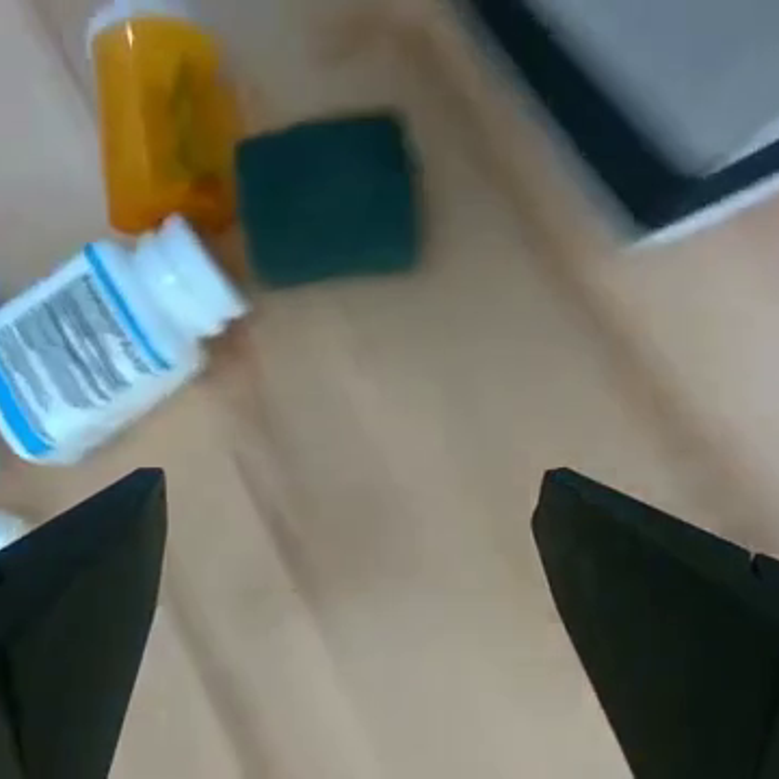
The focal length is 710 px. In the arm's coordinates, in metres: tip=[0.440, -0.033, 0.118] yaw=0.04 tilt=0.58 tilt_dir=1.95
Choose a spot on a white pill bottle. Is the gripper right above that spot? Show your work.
White pill bottle: pixel (85, 349)
Where the gripper would land: (418, 515)
Error right in the image ≈ -0.096 m
Error up in the image ≈ 0.050 m
Image right, in the arm's axes = (cos(yaw), sin(yaw)) = (cos(0.04), sin(0.04)) = (0.999, 0.040)
Image up, in the arm's axes = (-sin(yaw), cos(yaw)) = (-0.040, 0.999)
Move = error right · image right + error up · image up = -0.096 · (0.999, 0.040) + 0.050 · (-0.040, 0.999) = (-0.098, 0.046) m
Target = tip + move = (0.440, -0.033) + (-0.098, 0.046) = (0.342, 0.013) m
Length of the move = √((-0.098)² + 0.046²) = 0.108 m
Lined up (within 0.02 m)? 0.108 ≥ 0.02, so no
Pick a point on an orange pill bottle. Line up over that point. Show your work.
Orange pill bottle: pixel (167, 104)
Where the gripper would land: (418, 515)
Error right in the image ≈ -0.075 m
Error up in the image ≈ 0.132 m
Image right, in the arm's axes = (cos(yaw), sin(yaw)) = (cos(0.04), sin(0.04)) = (0.999, 0.040)
Image up, in the arm's axes = (-sin(yaw), cos(yaw)) = (-0.040, 0.999)
Move = error right · image right + error up · image up = -0.075 · (0.999, 0.040) + 0.132 · (-0.040, 0.999) = (-0.080, 0.129) m
Target = tip + move = (0.440, -0.033) + (-0.080, 0.129) = (0.360, 0.096) m
Length of the move = √((-0.080)² + 0.129²) = 0.152 m
Lined up before moving (within 0.02 m)? 0.152 ≥ 0.02, so no
